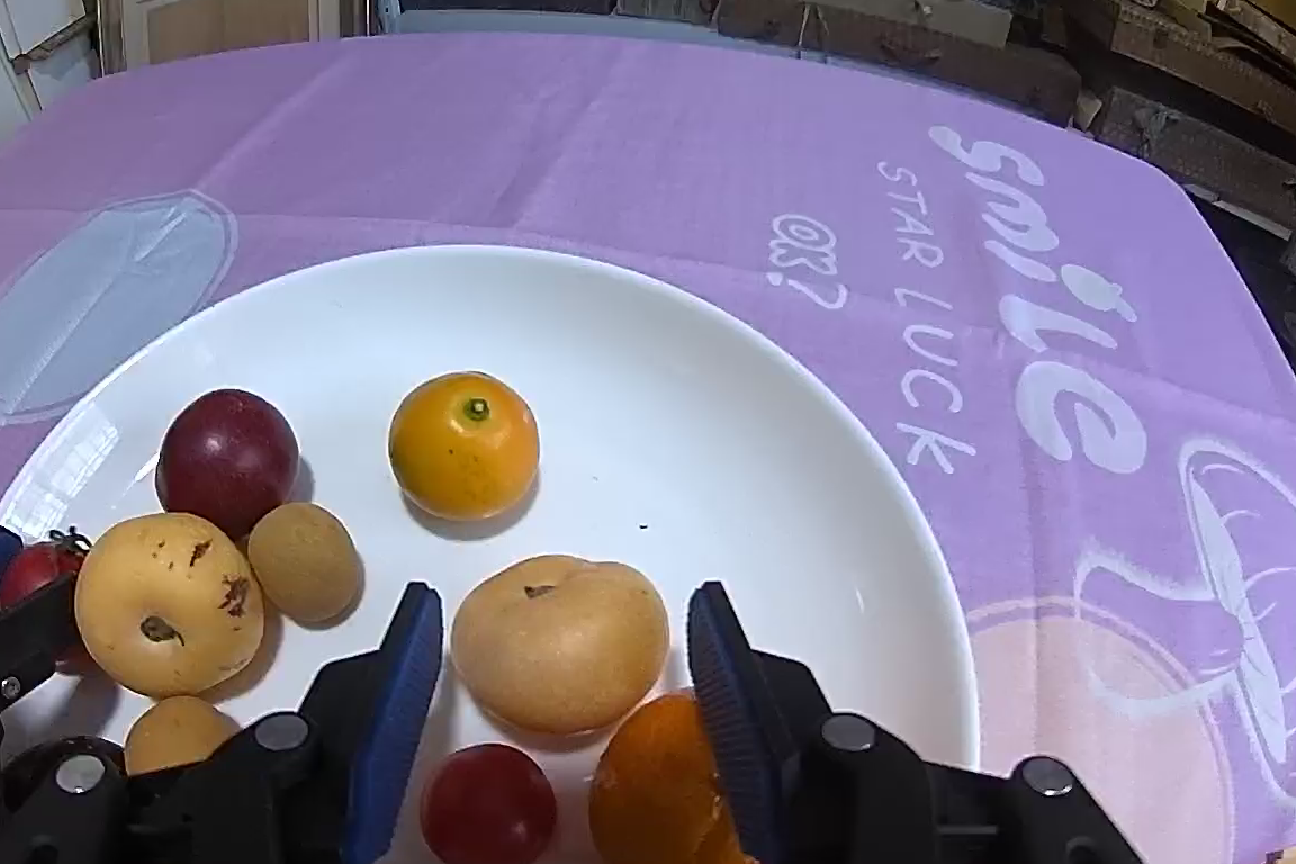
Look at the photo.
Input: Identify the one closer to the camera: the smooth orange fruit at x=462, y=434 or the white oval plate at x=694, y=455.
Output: The smooth orange fruit.
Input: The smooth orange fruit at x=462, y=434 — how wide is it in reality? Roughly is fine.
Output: 4 cm.
